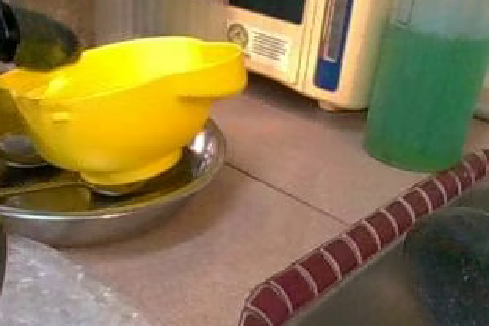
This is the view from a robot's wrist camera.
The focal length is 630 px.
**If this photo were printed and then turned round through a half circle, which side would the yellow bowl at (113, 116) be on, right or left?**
right

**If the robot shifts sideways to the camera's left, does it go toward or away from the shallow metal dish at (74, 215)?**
toward

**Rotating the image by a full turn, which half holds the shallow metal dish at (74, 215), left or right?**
left

